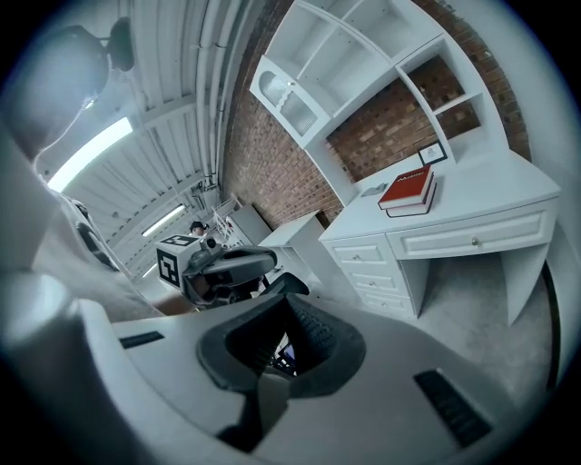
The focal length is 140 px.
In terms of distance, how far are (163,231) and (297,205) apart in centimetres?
465.8

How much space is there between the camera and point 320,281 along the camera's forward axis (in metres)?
1.43

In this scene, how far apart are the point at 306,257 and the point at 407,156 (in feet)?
4.00

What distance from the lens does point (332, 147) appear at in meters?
1.03

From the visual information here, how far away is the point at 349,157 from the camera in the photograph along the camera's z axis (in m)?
0.99

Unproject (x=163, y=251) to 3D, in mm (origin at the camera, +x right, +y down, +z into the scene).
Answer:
(-183, 35, 159)

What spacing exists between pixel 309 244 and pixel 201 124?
2019mm

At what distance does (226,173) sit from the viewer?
2897 millimetres

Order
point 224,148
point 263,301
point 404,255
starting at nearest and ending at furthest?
point 263,301 < point 404,255 < point 224,148

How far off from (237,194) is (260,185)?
1218 mm

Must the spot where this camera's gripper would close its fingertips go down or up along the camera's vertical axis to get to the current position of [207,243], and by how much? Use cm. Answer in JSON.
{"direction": "up", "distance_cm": 2.4}

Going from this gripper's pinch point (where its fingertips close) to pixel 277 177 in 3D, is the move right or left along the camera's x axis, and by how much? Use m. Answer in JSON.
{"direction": "left", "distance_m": 0.144}

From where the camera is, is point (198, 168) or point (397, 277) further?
point (198, 168)

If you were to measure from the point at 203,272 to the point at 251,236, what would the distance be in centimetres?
260.5

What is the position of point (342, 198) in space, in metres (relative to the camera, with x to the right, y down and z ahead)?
(0.394, -0.209, 0.950)

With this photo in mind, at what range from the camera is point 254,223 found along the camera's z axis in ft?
9.18

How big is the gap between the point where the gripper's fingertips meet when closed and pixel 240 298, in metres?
0.17

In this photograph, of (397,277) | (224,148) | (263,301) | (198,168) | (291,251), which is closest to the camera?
(263,301)

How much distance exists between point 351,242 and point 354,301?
78.5cm

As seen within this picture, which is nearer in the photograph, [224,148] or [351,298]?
[351,298]

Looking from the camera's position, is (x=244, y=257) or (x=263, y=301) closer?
(x=263, y=301)

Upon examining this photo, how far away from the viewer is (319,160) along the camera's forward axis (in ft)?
3.00

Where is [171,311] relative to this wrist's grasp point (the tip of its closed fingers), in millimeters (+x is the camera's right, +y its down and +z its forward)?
(-236, 121, 99)

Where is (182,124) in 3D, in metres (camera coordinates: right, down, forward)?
(-1.585, -1.523, 1.441)

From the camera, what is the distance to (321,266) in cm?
146.7

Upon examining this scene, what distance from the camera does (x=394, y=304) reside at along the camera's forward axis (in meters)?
0.65

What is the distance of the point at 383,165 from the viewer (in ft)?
2.75
